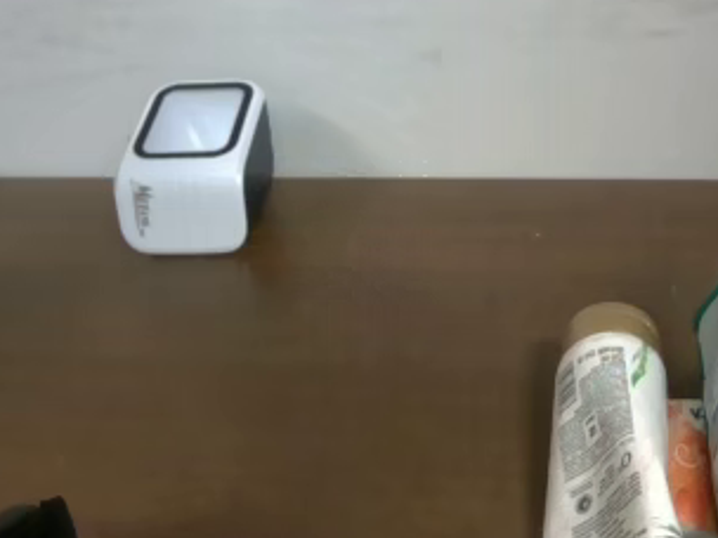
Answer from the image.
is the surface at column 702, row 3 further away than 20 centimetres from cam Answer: Yes.
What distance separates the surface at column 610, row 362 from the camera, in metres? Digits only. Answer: 0.313
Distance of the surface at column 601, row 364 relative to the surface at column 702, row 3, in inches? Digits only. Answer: 13.4
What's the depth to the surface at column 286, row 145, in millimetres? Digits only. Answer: 649
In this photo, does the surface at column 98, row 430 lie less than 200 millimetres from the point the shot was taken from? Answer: No.
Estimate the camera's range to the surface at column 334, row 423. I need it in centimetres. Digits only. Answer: 37.6
